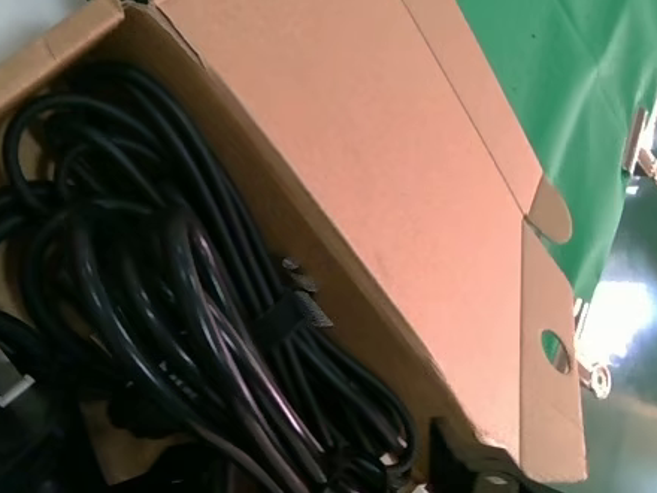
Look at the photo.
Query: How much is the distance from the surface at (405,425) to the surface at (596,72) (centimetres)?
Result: It's about 38.4 cm.
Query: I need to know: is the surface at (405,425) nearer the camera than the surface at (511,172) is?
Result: yes
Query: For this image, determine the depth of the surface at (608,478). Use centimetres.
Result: The surface at (608,478) sits about 245.6 cm away.
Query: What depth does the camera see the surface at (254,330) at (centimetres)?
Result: Estimated at 18.3 cm.
